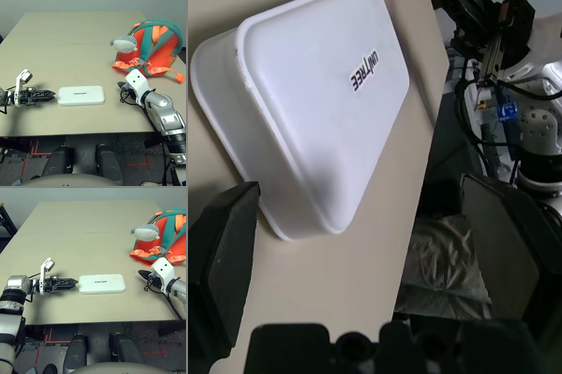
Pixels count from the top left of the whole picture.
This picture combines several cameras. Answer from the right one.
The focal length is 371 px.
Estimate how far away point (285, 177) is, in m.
0.142
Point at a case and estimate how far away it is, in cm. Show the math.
Position in the image: (306, 109)
Opposite edges: (274, 7), (353, 216)
Apparent span = √((353 - 274)² + (216 - 7)²) = 223 px
Actual span ≈ 9.6 cm
Distance = focal length · actual span / apparent span = 371 · 9.6 / 223 = 16.0 cm
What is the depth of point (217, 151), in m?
0.149
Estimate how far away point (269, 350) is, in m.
0.064
